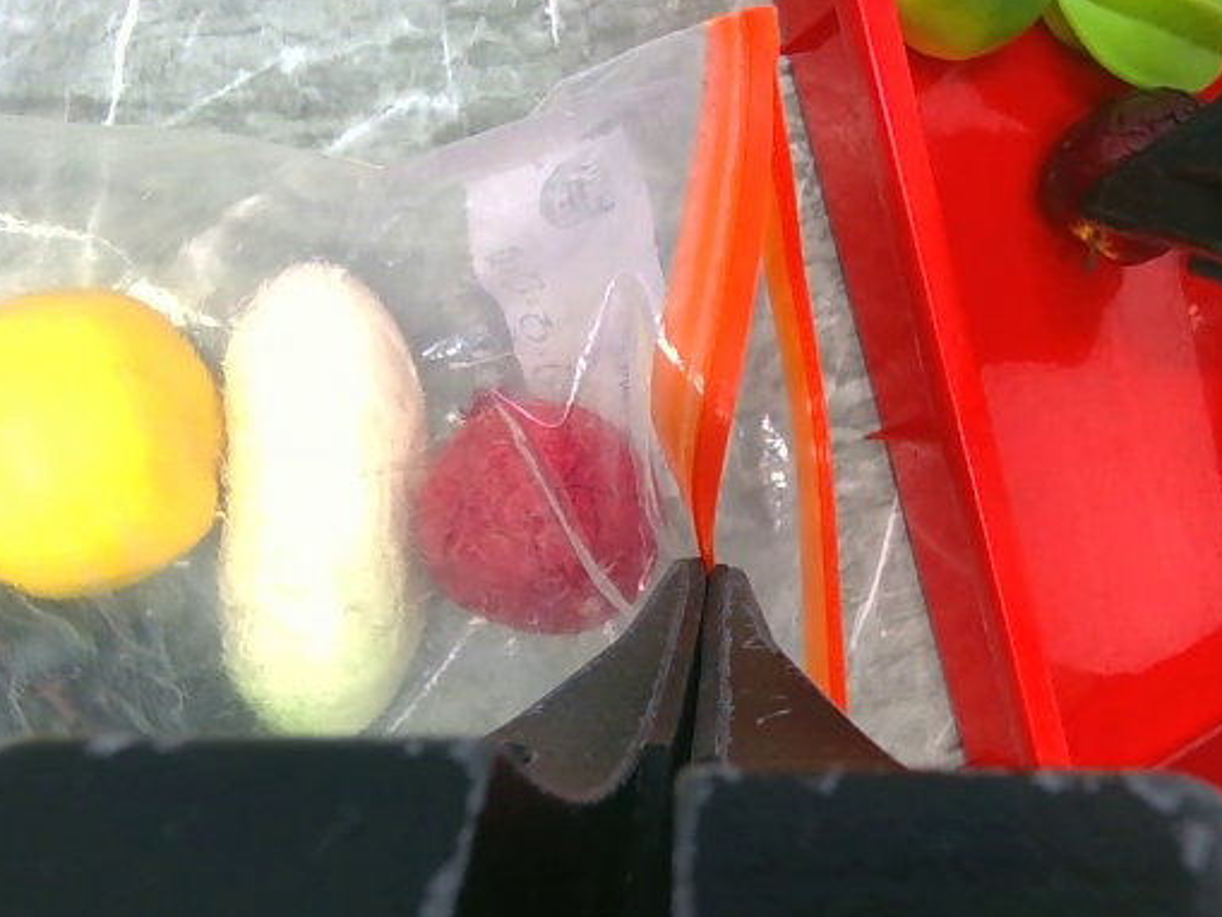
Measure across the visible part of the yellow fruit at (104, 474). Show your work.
True span ≈ 7.4 cm
Edge pixels: (104, 291), (104, 589)
Span in pixels = 589 - 291 = 298 px
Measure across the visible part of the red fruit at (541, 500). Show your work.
True span ≈ 6.3 cm
Edge pixels: (521, 626), (557, 406)
Span in pixels = sqrt((557 - 521)^2 + (626 - 406)^2) = 223 px
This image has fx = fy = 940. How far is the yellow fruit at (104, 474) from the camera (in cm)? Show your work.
Depth = focal length * true span / span in pixels = 940 * 7.4 / 298 = 23.3 cm
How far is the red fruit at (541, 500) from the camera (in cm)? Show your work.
Depth = focal length * true span / span in pixels = 940 * 6.3 / 223 = 26.6 cm
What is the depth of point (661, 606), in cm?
12.2
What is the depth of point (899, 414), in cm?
35.0
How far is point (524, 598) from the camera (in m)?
0.258
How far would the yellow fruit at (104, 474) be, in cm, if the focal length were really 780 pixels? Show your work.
Depth = focal length * true span / span in pixels = 780 * 7.4 / 298 = 19.4 cm
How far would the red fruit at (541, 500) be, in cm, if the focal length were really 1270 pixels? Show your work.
Depth = focal length * true span / span in pixels = 1270 * 6.3 / 223 = 35.9 cm
